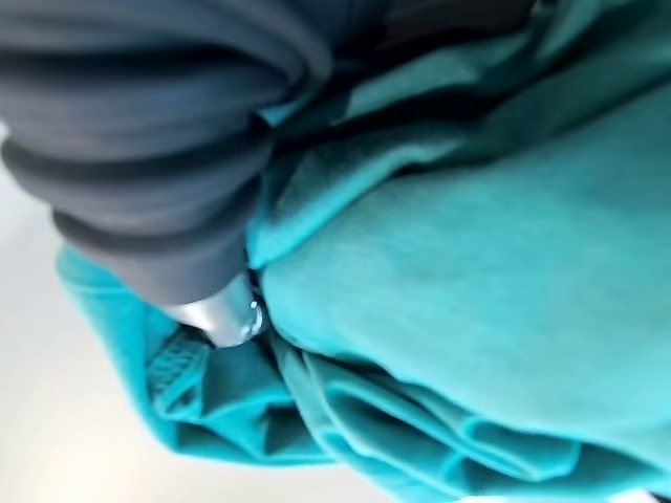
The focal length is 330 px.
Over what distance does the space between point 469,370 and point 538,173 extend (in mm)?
40

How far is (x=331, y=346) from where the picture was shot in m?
0.09

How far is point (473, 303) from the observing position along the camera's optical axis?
6.6 cm

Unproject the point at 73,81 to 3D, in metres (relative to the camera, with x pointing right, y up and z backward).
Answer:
(-0.032, 0.025, -0.044)

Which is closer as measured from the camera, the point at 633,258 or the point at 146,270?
the point at 633,258

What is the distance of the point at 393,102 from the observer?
7.3 centimetres

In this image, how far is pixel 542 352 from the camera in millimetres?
62

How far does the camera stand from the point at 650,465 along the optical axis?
70 millimetres

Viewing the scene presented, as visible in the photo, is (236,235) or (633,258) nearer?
(633,258)

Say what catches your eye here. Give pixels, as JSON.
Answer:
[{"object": "teal cloth", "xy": [471, 262]}]

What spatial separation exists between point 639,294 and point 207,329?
9.1 cm

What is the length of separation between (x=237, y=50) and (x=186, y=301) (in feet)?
0.18

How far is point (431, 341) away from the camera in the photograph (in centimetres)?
7.3

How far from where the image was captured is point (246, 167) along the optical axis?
0.06 metres

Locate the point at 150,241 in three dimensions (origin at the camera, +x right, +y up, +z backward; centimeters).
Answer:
(-3.5, 0.5, -6.9)

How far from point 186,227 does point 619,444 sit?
9.4cm

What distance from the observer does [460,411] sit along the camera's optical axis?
7.9cm
